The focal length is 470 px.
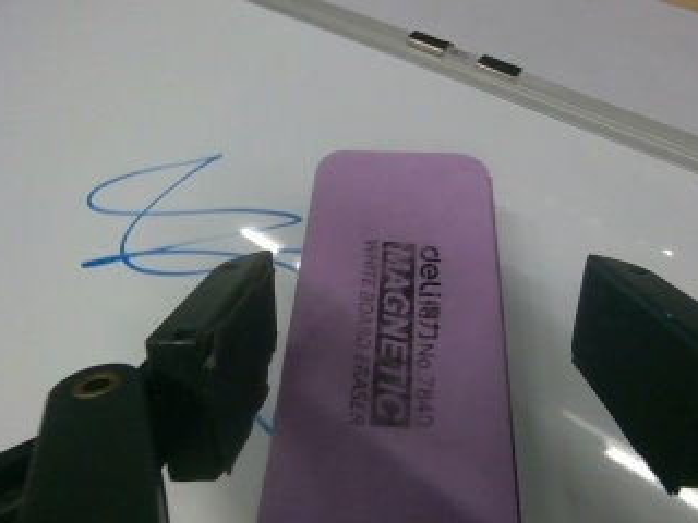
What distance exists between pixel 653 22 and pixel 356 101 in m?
0.164

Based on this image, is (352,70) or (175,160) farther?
(352,70)

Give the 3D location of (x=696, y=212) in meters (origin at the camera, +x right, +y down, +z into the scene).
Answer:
(0.120, -0.017, 0.156)

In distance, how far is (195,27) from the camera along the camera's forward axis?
224mm

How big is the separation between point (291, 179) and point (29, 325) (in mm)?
94

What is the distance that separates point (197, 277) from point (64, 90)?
0.386 feet

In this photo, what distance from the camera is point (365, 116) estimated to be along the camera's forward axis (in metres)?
0.188

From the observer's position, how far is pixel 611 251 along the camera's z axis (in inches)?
5.89

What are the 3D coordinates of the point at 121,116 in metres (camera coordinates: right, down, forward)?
(-0.091, -0.058, 0.195)

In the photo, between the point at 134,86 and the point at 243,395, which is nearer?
the point at 243,395

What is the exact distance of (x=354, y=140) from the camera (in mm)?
181

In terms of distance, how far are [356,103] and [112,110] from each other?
3.91 inches

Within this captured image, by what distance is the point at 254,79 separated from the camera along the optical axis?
20.2 cm

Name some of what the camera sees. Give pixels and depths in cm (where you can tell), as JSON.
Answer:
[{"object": "purple eraser", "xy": [398, 327]}, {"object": "blue scribble", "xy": [155, 223], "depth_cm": 16.6}]

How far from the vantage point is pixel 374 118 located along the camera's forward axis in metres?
0.186

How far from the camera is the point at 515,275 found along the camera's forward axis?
14.7 cm

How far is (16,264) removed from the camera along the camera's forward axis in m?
0.161
